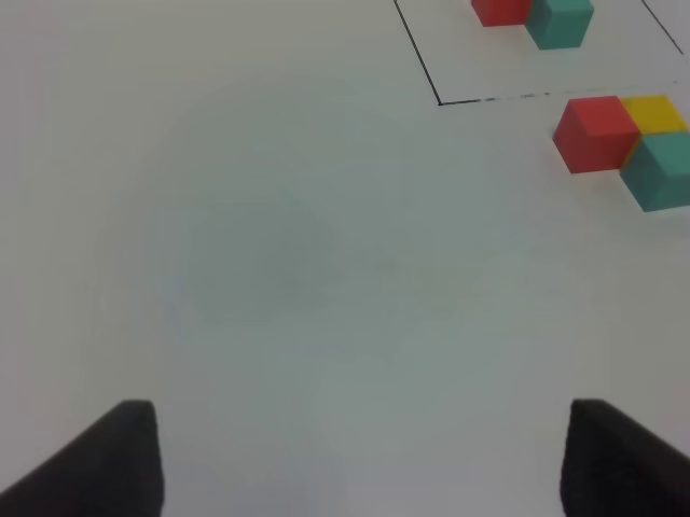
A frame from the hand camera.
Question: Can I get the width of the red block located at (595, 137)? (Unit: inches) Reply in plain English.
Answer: That'd be about 2.4 in.

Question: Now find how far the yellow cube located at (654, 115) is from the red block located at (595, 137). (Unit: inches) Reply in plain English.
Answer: Somewhere around 1.9 in.

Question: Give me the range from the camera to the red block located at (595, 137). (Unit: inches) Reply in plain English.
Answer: Around 18.8 in.

